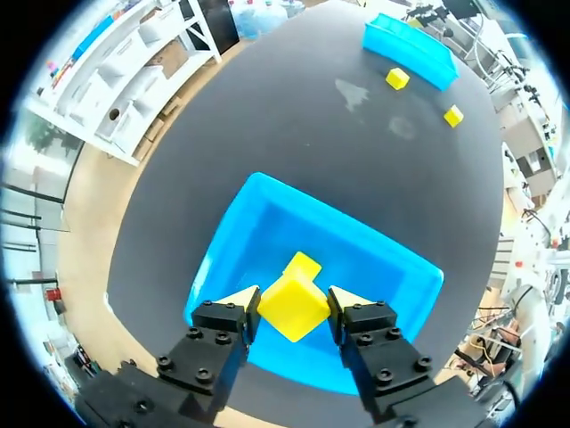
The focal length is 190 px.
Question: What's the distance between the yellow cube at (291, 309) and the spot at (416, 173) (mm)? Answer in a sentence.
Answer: The yellow cube at (291, 309) and the spot at (416, 173) are 258 millimeters apart.

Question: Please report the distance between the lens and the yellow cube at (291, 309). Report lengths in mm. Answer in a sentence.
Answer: Looking through the camera, the yellow cube at (291, 309) is about 98 millimeters away.

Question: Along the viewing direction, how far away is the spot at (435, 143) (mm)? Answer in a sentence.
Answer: Judging by eye, the spot at (435, 143) is 238 millimeters from the camera.

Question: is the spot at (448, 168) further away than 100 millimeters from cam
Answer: Yep

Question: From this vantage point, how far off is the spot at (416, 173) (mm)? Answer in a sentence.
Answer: In camera coordinates, the spot at (416, 173) has a depth of 232 millimeters.

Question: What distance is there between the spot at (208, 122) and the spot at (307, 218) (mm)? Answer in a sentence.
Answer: The direct distance between the spot at (208, 122) and the spot at (307, 218) works out to 216 millimeters.

